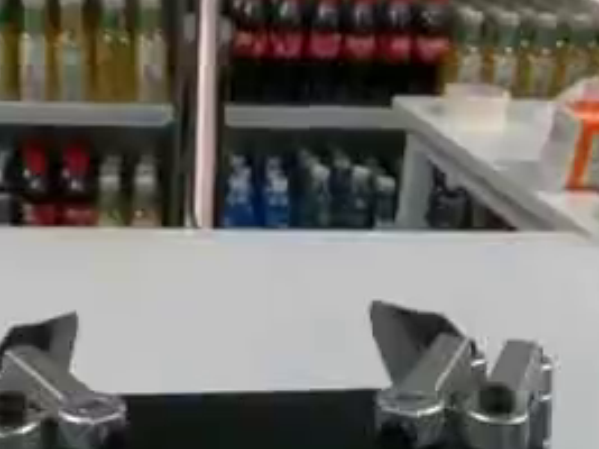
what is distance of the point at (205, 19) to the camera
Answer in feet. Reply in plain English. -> Maybe 3.9 feet.
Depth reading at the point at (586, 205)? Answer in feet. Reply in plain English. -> I'd say 2.8 feet.
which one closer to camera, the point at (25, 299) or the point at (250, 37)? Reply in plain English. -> The point at (25, 299) is closest.
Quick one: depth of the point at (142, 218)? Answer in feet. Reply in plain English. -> Its depth is about 4.7 feet.
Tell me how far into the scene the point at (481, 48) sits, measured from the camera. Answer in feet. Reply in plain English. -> I'd say 4.9 feet.
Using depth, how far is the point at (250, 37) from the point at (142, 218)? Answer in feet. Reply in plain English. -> It's about 1.3 feet.
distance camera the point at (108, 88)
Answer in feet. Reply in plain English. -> Approximately 4.4 feet.
